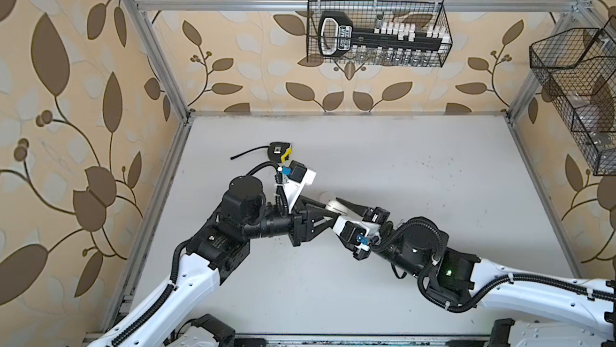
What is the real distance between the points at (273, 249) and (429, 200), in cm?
46.9
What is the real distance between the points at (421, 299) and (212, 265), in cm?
34.3
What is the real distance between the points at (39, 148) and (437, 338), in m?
0.912
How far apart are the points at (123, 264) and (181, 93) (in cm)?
57.2
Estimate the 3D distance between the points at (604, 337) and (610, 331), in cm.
2.3
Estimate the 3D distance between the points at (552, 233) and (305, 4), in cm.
90.6
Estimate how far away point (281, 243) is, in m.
0.925
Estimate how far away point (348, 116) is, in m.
1.253
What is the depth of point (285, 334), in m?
0.792
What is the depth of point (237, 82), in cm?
115.8
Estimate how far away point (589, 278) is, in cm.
91.0
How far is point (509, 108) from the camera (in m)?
1.238
